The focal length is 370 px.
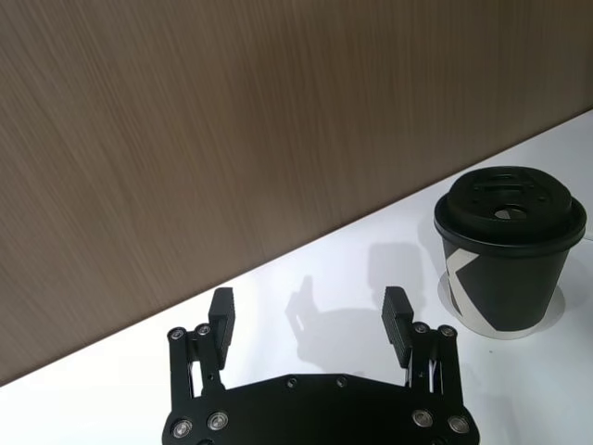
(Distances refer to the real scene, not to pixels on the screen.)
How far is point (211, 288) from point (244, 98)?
0.21m

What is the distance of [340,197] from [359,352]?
0.716ft

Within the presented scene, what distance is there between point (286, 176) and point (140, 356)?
0.22m

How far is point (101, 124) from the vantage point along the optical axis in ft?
0.99

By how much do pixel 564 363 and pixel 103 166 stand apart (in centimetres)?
37.3

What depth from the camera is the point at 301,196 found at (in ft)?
1.36

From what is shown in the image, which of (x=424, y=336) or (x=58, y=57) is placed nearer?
(x=424, y=336)

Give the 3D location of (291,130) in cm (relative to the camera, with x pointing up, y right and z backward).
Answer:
(9.8, -0.5, -37.8)

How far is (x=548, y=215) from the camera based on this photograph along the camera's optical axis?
0.21 meters

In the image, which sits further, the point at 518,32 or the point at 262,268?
the point at 518,32

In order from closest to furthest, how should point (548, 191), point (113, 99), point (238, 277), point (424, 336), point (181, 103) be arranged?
point (424, 336) < point (548, 191) < point (113, 99) < point (181, 103) < point (238, 277)

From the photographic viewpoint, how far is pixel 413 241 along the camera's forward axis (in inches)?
14.83

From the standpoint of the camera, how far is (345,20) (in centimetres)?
35.9

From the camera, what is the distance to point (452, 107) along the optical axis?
18.30 inches

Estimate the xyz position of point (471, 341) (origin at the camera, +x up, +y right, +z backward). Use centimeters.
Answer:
(-8.1, 12.1, -25.0)

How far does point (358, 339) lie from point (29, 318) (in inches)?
11.98

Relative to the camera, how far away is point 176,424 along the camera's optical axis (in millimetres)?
108

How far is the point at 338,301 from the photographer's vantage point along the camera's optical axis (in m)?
0.32

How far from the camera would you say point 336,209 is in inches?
17.50

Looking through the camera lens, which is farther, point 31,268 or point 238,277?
point 238,277

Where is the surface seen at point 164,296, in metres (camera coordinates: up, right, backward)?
(-0.076, -0.140, -0.388)

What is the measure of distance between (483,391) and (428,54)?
1.181 feet

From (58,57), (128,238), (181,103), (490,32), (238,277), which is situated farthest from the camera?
(490,32)
